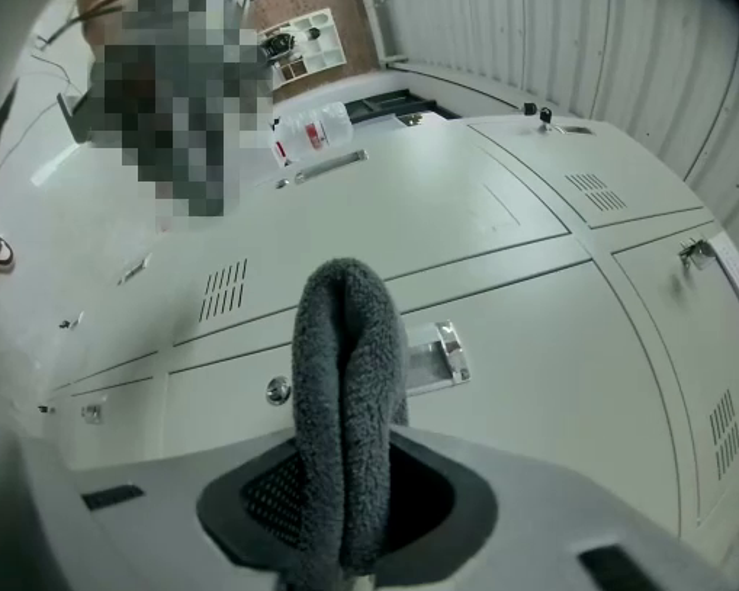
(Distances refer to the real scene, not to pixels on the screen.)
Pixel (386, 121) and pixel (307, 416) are 319.3 cm apart.
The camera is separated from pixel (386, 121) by 236.7 cm.
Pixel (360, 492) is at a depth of 5.5 cm.
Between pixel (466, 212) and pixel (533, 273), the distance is 8.2 cm.
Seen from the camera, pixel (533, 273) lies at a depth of 15.1 cm.
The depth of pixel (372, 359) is 7.3 cm.
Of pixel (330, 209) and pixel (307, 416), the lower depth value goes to pixel (307, 416).
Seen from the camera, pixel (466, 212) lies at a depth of 19.5 cm.
